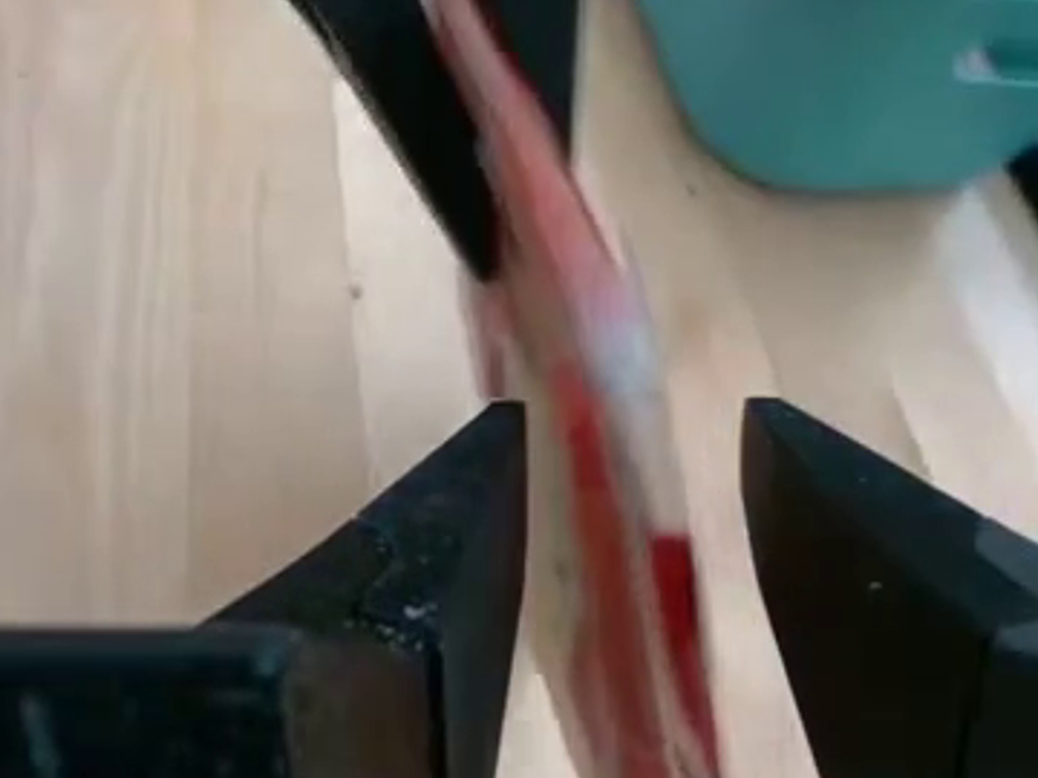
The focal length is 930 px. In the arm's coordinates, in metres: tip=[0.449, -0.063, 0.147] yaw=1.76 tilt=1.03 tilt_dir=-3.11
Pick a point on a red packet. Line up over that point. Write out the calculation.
Red packet: pixel (609, 586)
Going straight down, the gripper lands at: (631, 433)
Gap right in the image ≈ -0.001 m
Gap up in the image ≈ -0.017 m
Image right, in the arm's axes = (cos(yaw), sin(yaw)) = (cos(1.76), sin(1.76)) = (-0.188, 0.982)
Image up, in the arm's axes = (-sin(yaw), cos(yaw)) = (-0.982, -0.188)
Move = gap right × image right + gap up × image up = -0.001 × (-0.188, 0.982) + (-0.017) × (-0.982, -0.188) = (0.017, 0.002) m
Target = tip + move = (0.449, -0.063) + (0.017, 0.002) = (0.466, -0.061) m
Length of the move = √(0.017² + 0.002²) = 0.017 m
Lined up before moving (within 0.02 m)? 0.017 < 0.02, so yes
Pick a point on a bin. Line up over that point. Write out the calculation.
Bin: pixel (814, 36)
Going straight down, the gripper lands at: (631, 433)
Gap right in the image ≈ 0.099 m
Gap up in the image ≈ 0.194 m
Image right, in the arm's axes = (cos(yaw), sin(yaw)) = (cos(1.76), sin(1.76)) = (-0.188, 0.982)
Image up, in the arm's axes = (-sin(yaw), cos(yaw)) = (-0.982, -0.188)
Move = gap right × image right + gap up × image up = 0.099 × (-0.188, 0.982) + 0.194 × (-0.982, -0.188) = (-0.209, 0.061) m
Target = tip + move = (0.449, -0.063) + (-0.209, 0.061) = (0.240, -0.002) m
Length of the move = √((-0.209)² + 0.061²) = 0.218 m
Lined up before moving (within 0.02 m)? 0.218 ≥ 0.02, so no
